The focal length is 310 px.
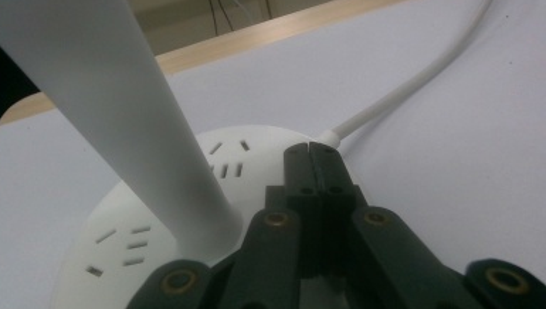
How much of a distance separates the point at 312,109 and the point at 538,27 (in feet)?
0.539

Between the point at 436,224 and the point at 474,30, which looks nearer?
the point at 436,224

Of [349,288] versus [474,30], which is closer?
[349,288]

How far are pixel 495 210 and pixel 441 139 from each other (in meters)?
0.044

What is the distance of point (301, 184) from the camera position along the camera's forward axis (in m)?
0.084

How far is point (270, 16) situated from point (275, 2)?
6.3 centimetres

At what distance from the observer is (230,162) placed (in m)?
0.132

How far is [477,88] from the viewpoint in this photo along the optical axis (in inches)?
6.84

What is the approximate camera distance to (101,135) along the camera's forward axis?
2.67 inches

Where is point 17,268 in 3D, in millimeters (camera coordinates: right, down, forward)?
(-126, 57, 154)

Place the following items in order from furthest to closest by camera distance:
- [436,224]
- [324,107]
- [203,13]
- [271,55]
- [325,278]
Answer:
[203,13], [271,55], [324,107], [436,224], [325,278]

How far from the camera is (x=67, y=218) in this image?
0.170m

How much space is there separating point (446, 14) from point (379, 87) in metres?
0.105

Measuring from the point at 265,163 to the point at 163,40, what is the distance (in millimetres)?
1242

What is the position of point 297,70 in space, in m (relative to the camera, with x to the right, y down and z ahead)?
(0.018, -0.062, 0.225)

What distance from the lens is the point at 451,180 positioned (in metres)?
0.136

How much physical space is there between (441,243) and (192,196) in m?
0.097

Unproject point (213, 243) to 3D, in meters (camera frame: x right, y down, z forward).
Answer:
(-0.017, 0.026, 0.091)

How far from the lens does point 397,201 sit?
0.442 ft

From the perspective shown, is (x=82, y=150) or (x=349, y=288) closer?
(x=349, y=288)

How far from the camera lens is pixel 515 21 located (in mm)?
211

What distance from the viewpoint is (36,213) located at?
17.9cm

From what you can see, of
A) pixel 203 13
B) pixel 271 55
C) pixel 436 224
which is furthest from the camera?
pixel 203 13
